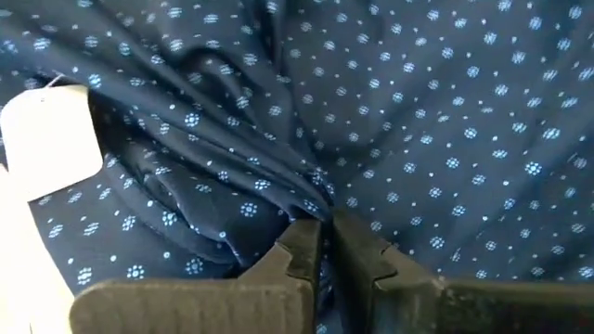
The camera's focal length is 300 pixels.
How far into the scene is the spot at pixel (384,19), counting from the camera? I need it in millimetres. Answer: Depth: 140 millimetres.
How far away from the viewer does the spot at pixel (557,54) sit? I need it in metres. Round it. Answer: The depth is 0.13 metres.
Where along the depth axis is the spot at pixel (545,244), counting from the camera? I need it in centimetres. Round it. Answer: Roughly 14 centimetres.
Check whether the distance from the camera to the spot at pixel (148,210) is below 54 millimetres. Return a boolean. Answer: false
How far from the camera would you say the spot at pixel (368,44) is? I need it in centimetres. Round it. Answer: 14 centimetres or so.
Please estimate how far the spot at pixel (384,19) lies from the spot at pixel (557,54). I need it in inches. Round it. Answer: My estimate is 3 inches.
